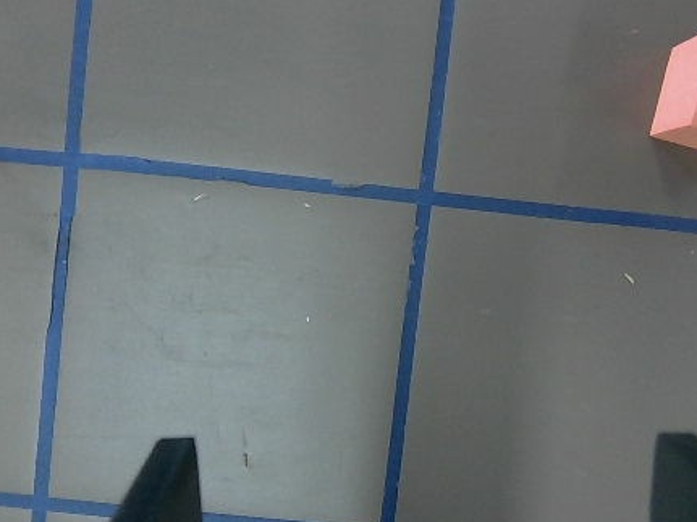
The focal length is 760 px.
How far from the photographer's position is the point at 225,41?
1.675 ft

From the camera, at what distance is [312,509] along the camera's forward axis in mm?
524

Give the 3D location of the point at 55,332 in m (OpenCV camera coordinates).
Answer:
(-0.198, 0.048, 0.519)

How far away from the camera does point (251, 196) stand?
0.515 m

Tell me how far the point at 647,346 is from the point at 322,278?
23.1 centimetres

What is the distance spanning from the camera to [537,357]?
520mm

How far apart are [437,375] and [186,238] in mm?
195

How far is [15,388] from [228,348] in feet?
0.483

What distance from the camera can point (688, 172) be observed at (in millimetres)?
515

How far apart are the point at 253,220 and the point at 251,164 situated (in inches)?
1.50

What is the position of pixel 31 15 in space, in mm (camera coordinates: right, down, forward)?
(-210, -163, 510)

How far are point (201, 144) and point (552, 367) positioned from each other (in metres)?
0.285

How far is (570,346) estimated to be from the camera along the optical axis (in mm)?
519

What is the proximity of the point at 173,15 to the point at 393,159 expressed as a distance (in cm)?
17.5

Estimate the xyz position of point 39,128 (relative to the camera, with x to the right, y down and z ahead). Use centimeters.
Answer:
(-20.6, -8.9, 51.3)

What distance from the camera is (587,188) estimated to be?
51.5 cm

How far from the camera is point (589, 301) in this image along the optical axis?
518 mm

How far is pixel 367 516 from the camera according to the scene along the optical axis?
20.63 inches
